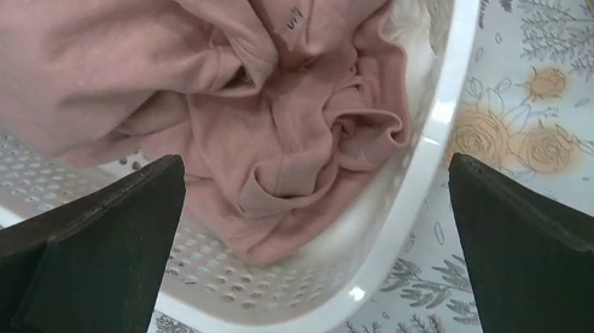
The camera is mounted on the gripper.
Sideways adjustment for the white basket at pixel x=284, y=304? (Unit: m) 0.016 meters left
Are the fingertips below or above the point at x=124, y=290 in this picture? above
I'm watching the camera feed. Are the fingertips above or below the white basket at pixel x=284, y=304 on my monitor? above
